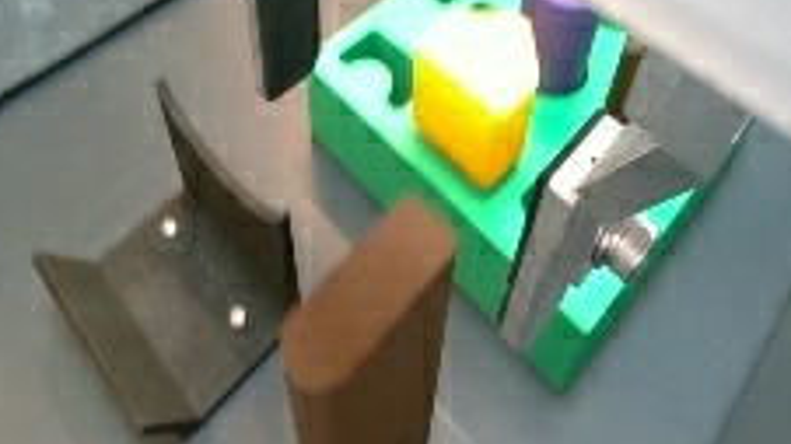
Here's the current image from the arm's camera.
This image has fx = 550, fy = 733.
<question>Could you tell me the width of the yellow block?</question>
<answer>about 6.8 cm</answer>
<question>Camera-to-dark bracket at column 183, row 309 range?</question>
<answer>about 33.8 cm</answer>
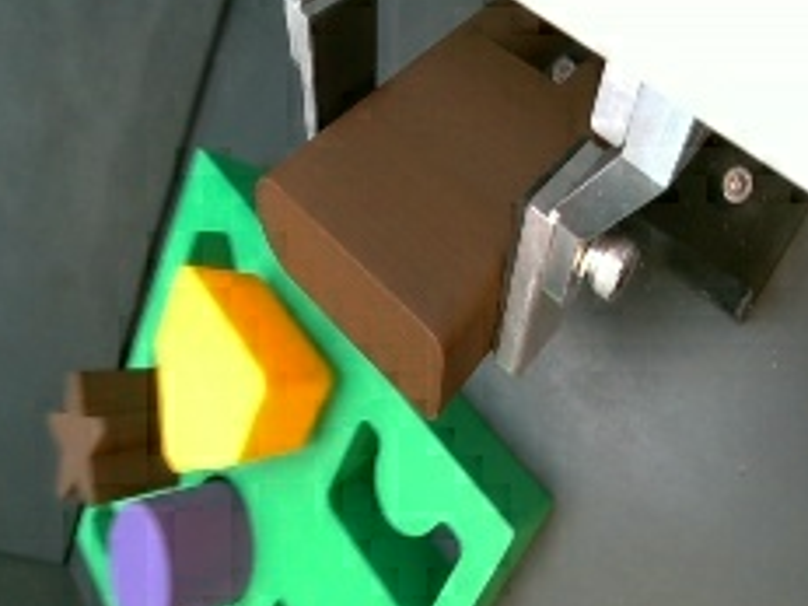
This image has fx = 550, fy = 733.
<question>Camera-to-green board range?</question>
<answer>about 25.6 cm</answer>
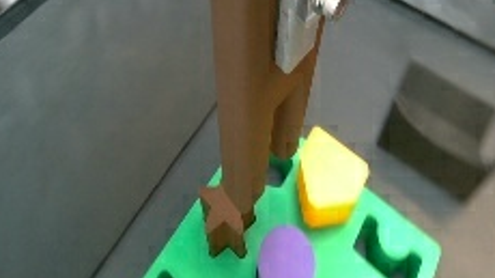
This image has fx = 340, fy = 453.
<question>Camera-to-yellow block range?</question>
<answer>about 32.5 cm</answer>
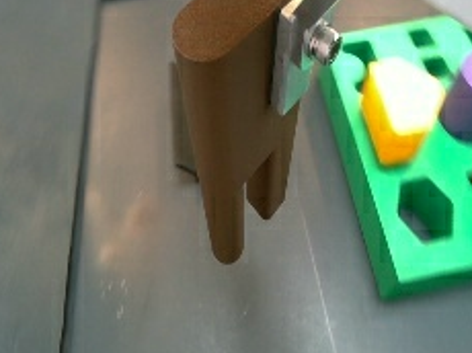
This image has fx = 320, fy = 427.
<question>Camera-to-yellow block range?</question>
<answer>about 28.5 cm</answer>
